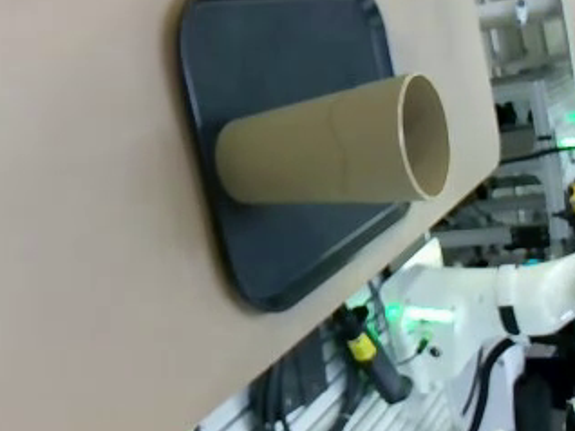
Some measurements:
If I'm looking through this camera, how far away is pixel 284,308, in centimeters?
It's 52.0 cm away.

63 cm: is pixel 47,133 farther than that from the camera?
nope

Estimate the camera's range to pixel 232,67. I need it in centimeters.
Around 51.0 cm.

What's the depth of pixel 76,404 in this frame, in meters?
That's 0.372 m.

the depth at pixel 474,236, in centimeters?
Estimated at 255.0 cm.

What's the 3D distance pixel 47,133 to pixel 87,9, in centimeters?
roughly 8.7 cm

